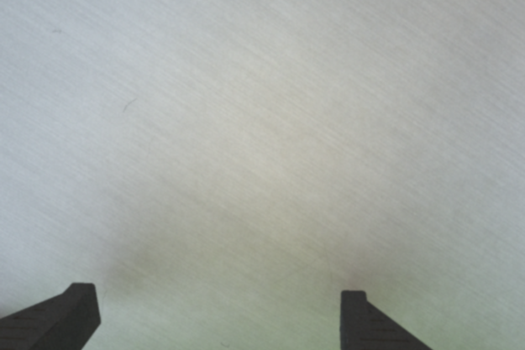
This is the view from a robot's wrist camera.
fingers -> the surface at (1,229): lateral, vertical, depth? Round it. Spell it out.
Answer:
Left: seven centimetres, up: two centimetres, forward: one centimetre
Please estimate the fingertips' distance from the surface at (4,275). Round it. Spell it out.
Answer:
Seven centimetres
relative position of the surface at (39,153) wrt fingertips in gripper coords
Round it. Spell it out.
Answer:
Left: five centimetres, up: four centimetres, forward: one centimetre
